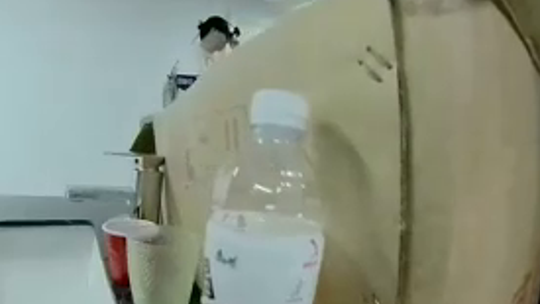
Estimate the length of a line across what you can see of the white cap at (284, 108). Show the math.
True span ≈ 2.8 cm
Endpoints: (252, 106), (309, 111)
Apparent span = √((309 − 252)² + (111 − 106)²) = 57 px
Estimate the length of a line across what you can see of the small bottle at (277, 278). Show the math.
True span ≈ 5.6 cm
Endpoints: (203, 269), (317, 283)
Apparent span = √((317 − 203)² + (283 − 269)²) = 115 px
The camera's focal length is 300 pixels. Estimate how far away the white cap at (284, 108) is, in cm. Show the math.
Depth = focal length × true span ÷ apparent span = 300 × 2.8 ÷ 57 = 14.7 cm
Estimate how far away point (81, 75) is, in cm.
204.0
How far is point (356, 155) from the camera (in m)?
0.140
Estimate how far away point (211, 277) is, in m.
0.141
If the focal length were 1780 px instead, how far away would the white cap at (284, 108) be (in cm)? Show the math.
Depth = focal length × true span ÷ apparent span = 1780 × 2.8 ÷ 57 = 87.4 cm
